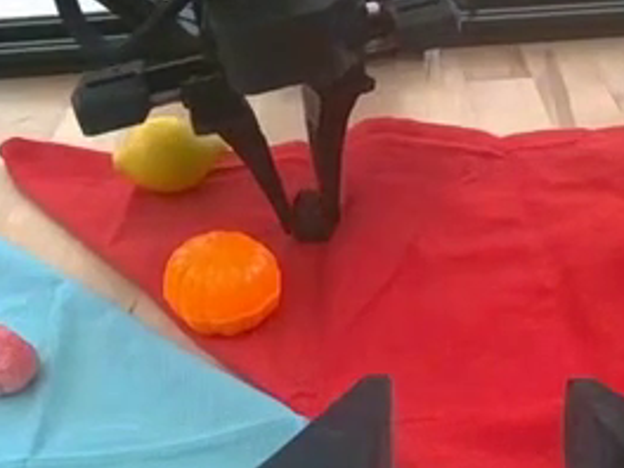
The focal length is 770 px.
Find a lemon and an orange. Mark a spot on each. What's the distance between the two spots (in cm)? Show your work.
Lemon: at (164, 157), depth ≈ 42.7 cm
Orange: at (223, 282), depth ≈ 34.6 cm
Difference across the image ≈ 8.9 cm
Depth difference = 42.7 - 34.6 = 8.1 cm
Total distance = sqrt(difference across the image^2 + depth difference^2) = sqrt(8.9^2 + 8.1^2) = 12.0 cm
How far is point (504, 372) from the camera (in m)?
0.328
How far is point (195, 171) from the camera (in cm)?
43.8
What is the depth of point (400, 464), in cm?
29.5
